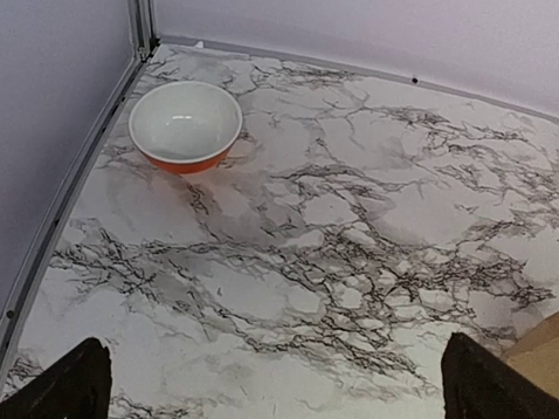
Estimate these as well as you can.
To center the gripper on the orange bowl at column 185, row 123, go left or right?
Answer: Left
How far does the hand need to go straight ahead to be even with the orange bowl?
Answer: About 0.350 meters
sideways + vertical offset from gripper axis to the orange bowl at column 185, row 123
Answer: Left by 0.099 meters, down by 0.060 meters
